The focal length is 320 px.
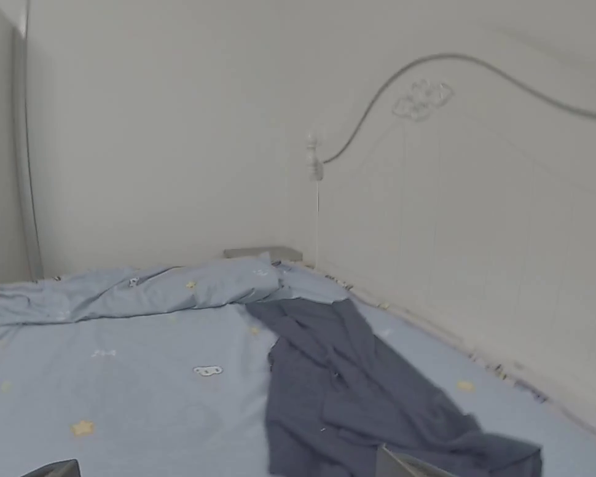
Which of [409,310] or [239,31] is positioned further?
[239,31]

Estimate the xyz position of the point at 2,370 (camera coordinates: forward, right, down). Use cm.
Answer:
(40.1, -55.8, 23.1)

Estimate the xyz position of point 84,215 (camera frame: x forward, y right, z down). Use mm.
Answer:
(1575, -1199, -180)

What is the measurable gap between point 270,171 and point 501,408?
1711 mm

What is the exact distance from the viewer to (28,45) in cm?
134.7

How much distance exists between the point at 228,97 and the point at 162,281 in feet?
4.383

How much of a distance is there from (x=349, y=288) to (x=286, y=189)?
3.514 feet

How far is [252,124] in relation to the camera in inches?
73.83

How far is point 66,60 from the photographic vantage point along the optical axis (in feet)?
4.765

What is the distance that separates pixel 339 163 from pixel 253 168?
2.625ft

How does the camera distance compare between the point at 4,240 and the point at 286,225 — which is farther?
the point at 286,225

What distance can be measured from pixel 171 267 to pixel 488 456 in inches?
39.55

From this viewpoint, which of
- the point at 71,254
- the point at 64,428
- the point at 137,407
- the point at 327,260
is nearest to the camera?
the point at 64,428

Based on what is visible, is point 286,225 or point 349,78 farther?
point 286,225

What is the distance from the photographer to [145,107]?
1.650 metres

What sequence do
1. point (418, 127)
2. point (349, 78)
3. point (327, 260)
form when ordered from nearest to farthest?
point (418, 127) < point (349, 78) < point (327, 260)

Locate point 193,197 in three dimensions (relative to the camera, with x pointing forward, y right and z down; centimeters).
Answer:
(178.6, -59.1, -24.9)

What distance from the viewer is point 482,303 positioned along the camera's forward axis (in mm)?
638

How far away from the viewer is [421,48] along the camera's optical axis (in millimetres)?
784

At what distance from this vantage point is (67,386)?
1.291ft

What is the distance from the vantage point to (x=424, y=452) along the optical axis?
316mm

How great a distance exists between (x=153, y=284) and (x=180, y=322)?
0.201 meters

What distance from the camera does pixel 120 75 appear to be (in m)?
1.580
